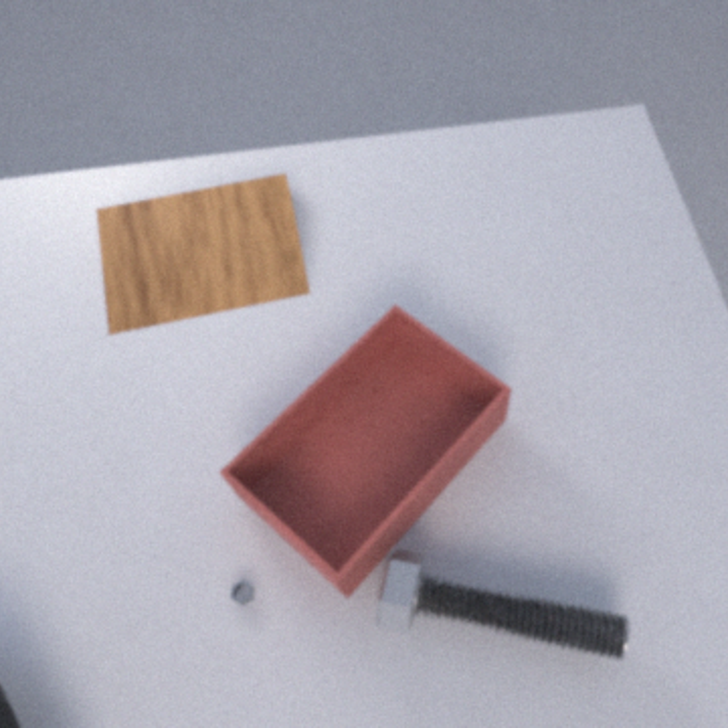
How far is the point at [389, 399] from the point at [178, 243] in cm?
16.3 centimetres.
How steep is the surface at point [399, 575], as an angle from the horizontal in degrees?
2 degrees.
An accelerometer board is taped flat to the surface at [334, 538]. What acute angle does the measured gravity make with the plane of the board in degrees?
90 degrees.
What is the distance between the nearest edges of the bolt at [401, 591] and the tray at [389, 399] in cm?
0.5 centimetres.
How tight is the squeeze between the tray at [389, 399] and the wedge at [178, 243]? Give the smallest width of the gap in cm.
6.1 centimetres.
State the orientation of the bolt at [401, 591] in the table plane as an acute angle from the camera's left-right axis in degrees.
15 degrees.
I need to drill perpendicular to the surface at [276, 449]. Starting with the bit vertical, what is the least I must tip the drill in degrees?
89 degrees.
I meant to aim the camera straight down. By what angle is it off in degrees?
30 degrees.
